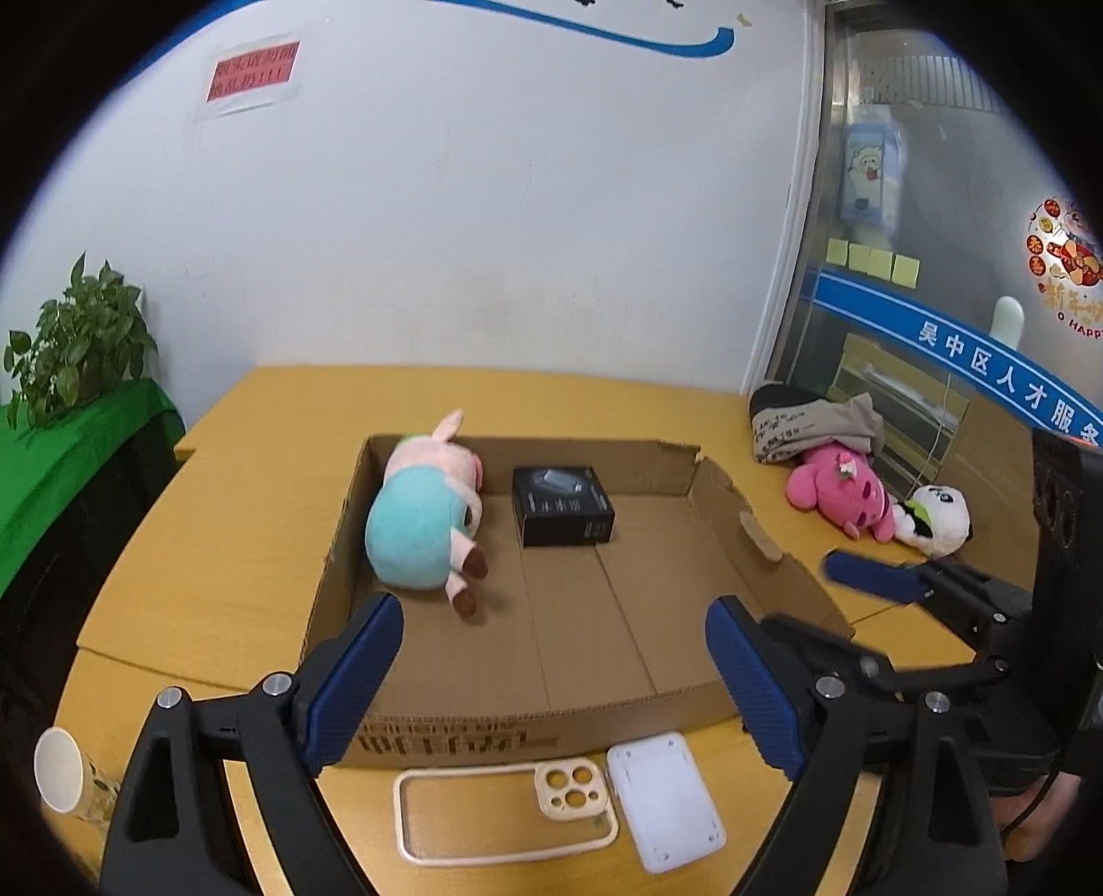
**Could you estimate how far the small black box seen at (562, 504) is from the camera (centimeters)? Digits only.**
46.2

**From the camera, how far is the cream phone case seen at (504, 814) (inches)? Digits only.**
8.7

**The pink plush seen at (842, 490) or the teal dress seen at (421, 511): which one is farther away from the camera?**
pink plush

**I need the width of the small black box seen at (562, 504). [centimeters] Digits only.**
10.8

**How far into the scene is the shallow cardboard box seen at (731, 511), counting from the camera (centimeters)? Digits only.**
50.1

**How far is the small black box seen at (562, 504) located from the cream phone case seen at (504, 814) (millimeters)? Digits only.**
318

